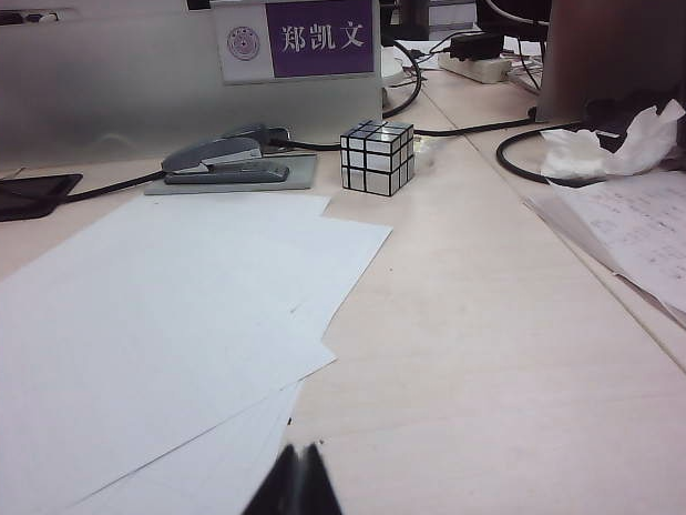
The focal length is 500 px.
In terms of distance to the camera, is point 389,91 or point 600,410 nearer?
point 600,410

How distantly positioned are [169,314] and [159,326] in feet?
0.05

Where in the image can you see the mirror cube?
[376,158]

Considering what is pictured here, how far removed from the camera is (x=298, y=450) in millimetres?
91

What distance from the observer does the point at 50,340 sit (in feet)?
1.15

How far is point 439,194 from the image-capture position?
505 millimetres

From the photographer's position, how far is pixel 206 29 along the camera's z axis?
0.57 m

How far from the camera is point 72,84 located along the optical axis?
59.5cm

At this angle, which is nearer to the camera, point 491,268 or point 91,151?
point 491,268

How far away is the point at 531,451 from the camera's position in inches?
9.94

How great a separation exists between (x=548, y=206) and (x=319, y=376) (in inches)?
11.15

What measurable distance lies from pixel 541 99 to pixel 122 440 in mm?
621

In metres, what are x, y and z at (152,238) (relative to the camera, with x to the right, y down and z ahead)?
(-0.175, -0.018, 0.464)

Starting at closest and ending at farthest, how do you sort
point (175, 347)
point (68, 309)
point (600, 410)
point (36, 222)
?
point (600, 410) < point (175, 347) < point (68, 309) < point (36, 222)

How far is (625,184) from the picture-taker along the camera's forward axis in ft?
1.57

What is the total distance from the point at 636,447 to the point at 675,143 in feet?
1.19

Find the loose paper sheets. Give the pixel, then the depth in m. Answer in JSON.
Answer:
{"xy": [153, 325], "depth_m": 0.356}

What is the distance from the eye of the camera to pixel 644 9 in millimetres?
605

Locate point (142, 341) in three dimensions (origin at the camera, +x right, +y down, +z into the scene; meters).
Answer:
(-0.135, 0.056, 0.342)
